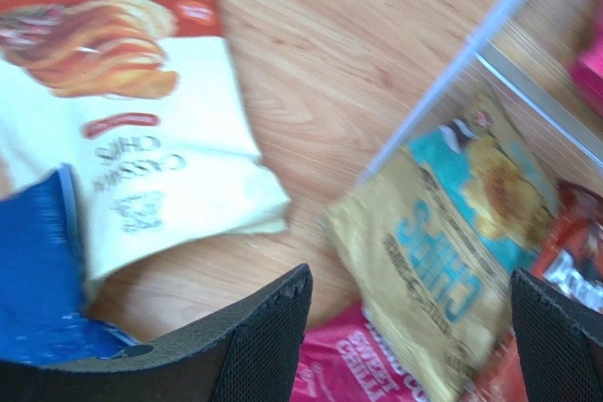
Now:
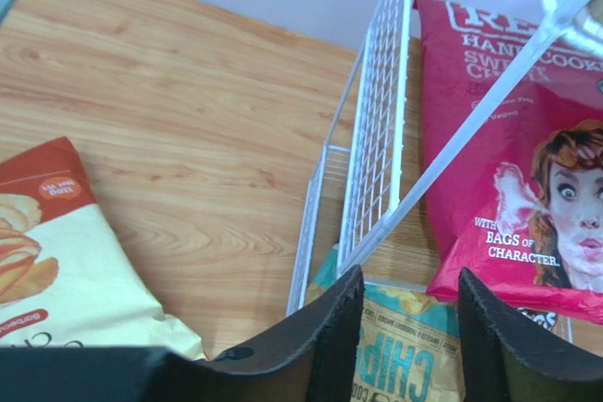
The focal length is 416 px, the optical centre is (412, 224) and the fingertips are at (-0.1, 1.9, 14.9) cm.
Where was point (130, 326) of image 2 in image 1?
[230, 161]
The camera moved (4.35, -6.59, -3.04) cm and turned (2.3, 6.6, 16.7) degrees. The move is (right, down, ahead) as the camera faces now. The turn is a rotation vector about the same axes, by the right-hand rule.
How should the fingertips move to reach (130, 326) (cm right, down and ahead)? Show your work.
Match in image 1: (230, 161)
Lens distortion: small
With the camera's turn undone = (230, 161) rotated by (-2.3, -6.6, -16.7) degrees = (162, 240)
Disparity in y = 240 − 326 = -86 px
Pixels from centre = 240 − 224 = 16 px
Depth = (focal length × move down − pixels from centre × move ahead) / disparity = (416 × (-6.59) − 16 × (-3.04)) / (-86) = (-2741.44 − (-48.64)) / (-86) = -2692.8 / (-86) = 31.3 cm
Right of the camera ≈ -21.5 cm
Down from the camera ≈ 7.8 cm
From the fingertips = (right, down, depth) − fingertips = (-21.5, 7.8, 31.3) − (-0.1, 1.9, 14.9) = (-21.4, 5.9, 16.4) cm
If I closed now, would that point be between the fingertips? no
